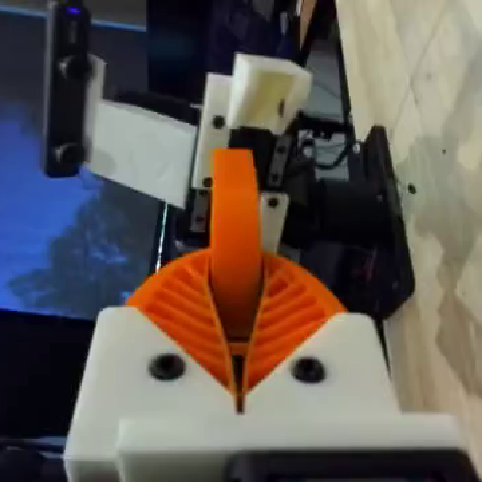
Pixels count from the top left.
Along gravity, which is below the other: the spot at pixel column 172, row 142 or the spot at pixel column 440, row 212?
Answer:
the spot at pixel column 440, row 212
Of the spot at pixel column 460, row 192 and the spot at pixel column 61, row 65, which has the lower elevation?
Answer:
the spot at pixel column 460, row 192
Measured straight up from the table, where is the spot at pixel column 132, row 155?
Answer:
241 mm
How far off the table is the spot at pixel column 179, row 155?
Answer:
207 mm
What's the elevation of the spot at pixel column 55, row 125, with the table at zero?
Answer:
300 mm
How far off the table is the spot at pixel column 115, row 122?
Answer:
256 mm
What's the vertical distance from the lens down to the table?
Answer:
201 mm
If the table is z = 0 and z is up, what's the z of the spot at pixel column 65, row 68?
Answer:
294 mm
